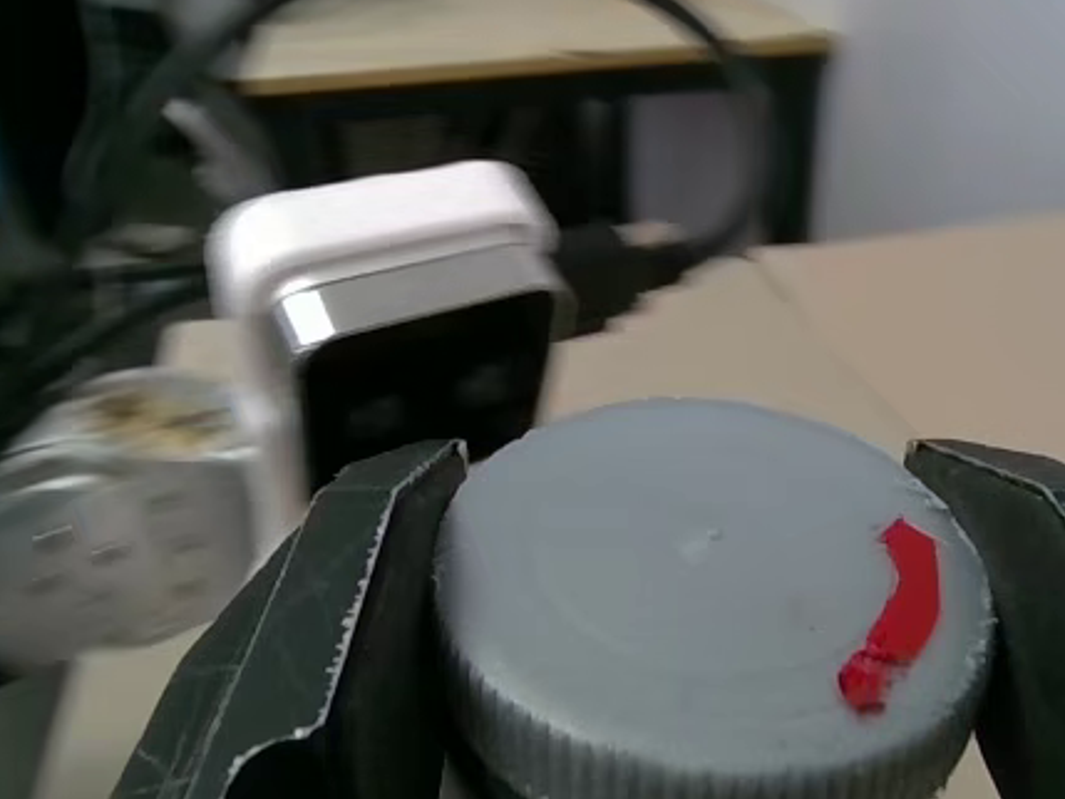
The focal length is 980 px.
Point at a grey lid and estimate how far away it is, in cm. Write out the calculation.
Pixel: (664, 581)
Endpoints: (443, 629), (989, 629)
Apparent span = 989 - 443 = 546 px
Actual span ≈ 4.1 cm
Distance from the camera = focal length × actual span / apparent span = 980 × 4.1 / 546 = 7.4 cm
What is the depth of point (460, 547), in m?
0.080
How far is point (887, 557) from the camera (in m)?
0.079
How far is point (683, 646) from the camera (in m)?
0.072
